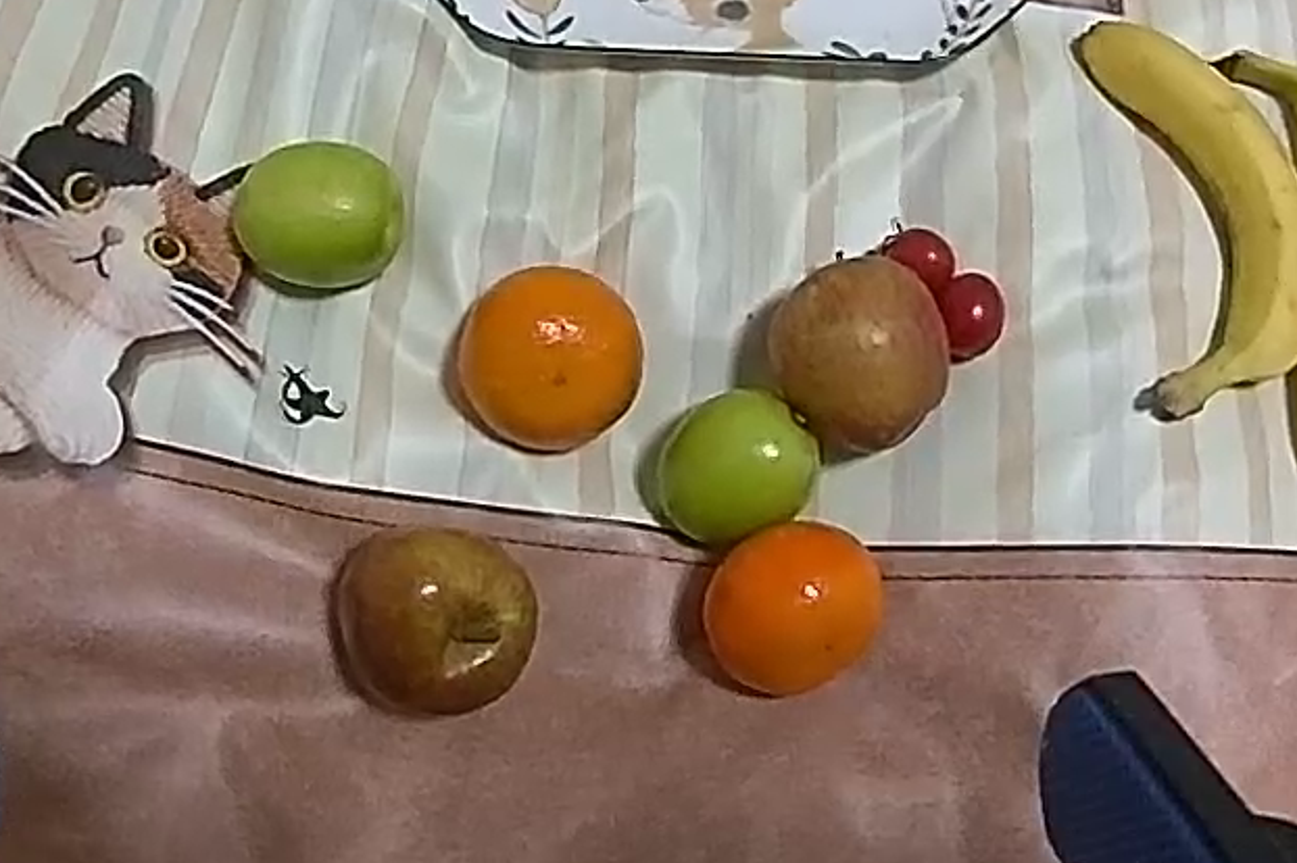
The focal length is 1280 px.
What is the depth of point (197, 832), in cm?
38.3
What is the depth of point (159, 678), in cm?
39.8
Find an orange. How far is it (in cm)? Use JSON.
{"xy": [791, 609], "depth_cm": 39.6}
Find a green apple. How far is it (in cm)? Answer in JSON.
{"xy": [735, 463], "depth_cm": 41.7}
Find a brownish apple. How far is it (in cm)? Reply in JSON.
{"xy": [436, 620], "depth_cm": 38.9}
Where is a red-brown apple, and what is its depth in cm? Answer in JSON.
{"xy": [853, 349], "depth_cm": 40.8}
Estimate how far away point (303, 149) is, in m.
0.45
